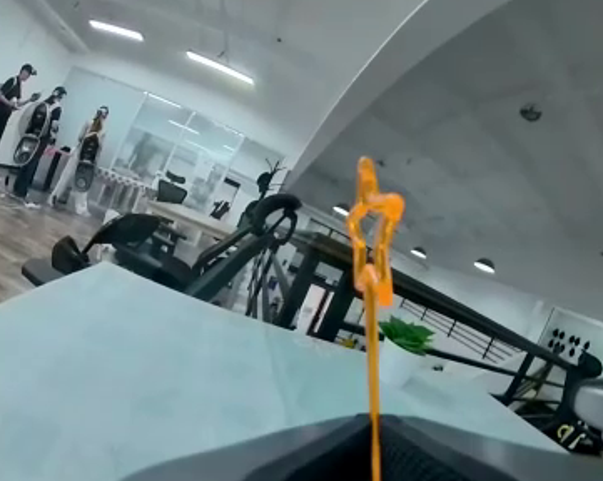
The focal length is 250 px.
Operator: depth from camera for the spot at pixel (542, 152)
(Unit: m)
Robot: 2.33
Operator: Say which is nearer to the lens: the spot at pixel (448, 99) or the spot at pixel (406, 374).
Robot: spot at pixel (406, 374)
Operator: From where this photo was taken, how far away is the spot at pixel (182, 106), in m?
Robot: 4.34
